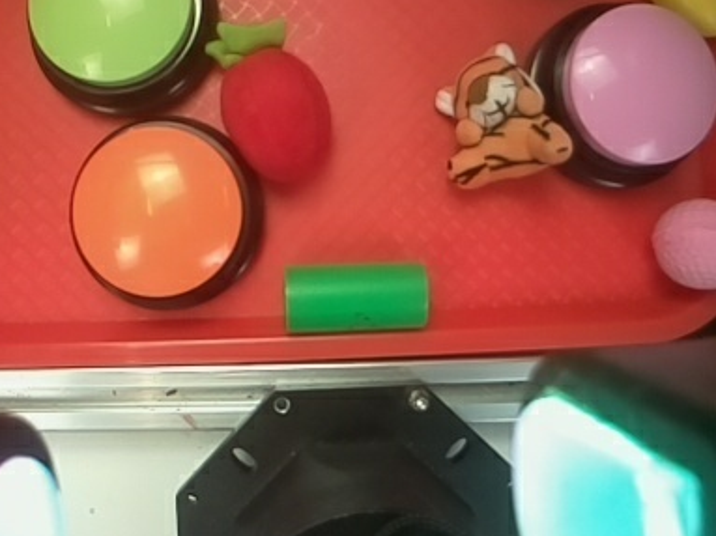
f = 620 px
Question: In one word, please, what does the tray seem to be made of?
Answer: Plastic

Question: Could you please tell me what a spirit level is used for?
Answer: Checking whether a surface is level

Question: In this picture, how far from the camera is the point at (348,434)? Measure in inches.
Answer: 11 inches

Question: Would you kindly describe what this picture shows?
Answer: It shows a red tray seen from above, holding round colored buttons, a green cylinder, a red fruit-shaped toy, a small tiger figure and a pink ball, with dark gripper parts along the bottom edge.

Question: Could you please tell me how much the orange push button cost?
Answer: I'm sorry, but the photo can't tell me what the button cost.

